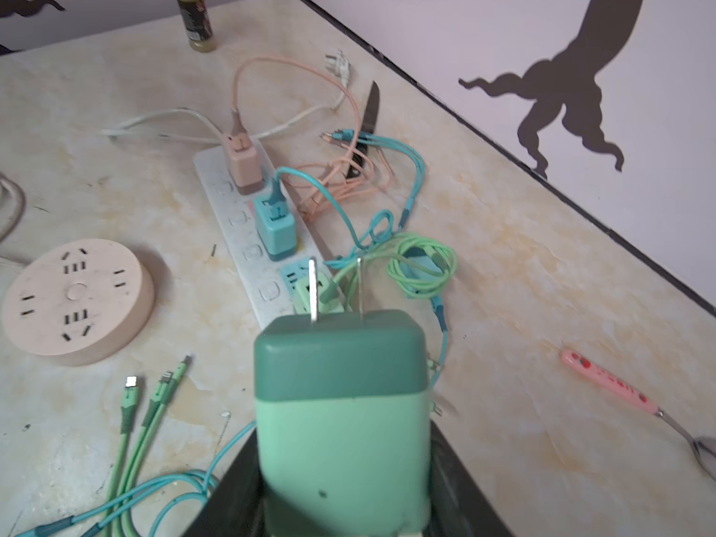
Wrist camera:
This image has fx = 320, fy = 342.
- the surface at (204, 95) camera distance: 43.9 cm
- d(the surface at (204, 95), the surface at (401, 111)): 28.8 cm
- the surface at (631, 222) camera range: 43.7 cm
